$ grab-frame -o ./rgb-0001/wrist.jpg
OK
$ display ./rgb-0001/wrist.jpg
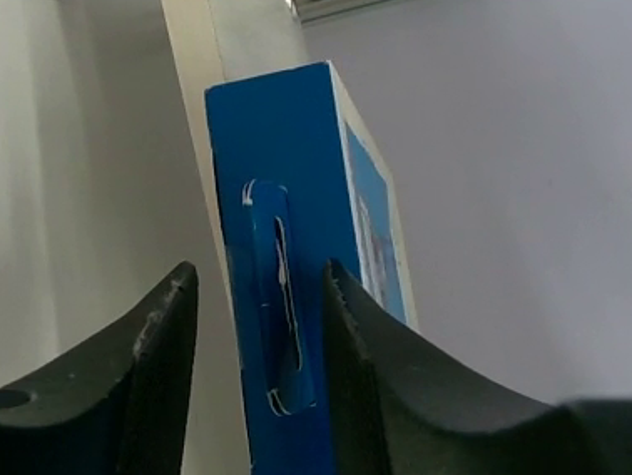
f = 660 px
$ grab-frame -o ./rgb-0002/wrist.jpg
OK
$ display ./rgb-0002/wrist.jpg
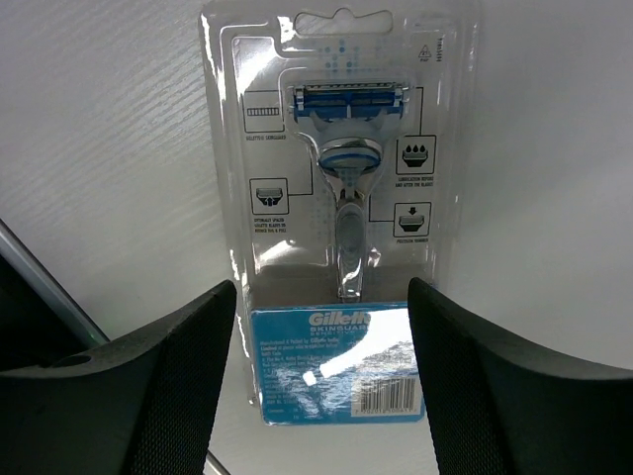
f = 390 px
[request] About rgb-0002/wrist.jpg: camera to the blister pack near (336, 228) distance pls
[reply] Roughly 6.2 inches.
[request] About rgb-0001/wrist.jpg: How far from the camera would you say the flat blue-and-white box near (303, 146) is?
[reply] Roughly 6.2 inches.
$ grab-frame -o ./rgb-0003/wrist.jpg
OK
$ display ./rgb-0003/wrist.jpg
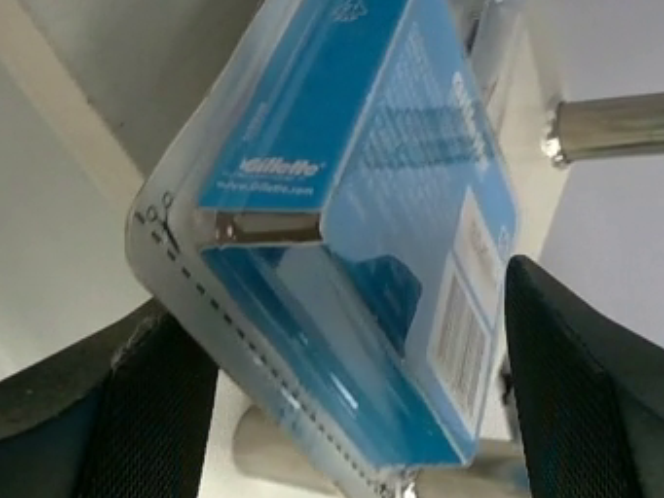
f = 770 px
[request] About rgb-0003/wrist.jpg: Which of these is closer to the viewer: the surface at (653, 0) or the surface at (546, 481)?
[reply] The surface at (546, 481).
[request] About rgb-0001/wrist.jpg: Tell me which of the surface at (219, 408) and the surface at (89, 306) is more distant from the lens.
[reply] The surface at (219, 408).
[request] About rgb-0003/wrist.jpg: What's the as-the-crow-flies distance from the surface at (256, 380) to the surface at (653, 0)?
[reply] Roughly 11.9 inches.
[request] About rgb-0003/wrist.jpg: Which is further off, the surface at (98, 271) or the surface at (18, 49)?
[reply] The surface at (98, 271).
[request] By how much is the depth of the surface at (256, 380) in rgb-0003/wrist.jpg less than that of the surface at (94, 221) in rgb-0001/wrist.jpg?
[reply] 4.4 inches.
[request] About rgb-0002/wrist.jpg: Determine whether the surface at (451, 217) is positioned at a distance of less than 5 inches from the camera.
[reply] No.
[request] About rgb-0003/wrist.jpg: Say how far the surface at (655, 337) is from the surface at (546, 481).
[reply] Roughly 14.2 inches.
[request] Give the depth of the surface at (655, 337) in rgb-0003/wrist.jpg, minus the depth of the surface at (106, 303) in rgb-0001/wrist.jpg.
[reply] 8.2 inches.
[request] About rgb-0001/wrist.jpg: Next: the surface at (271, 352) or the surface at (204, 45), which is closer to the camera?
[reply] The surface at (271, 352).
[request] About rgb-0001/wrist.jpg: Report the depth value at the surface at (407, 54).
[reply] Roughly 21.7 inches.
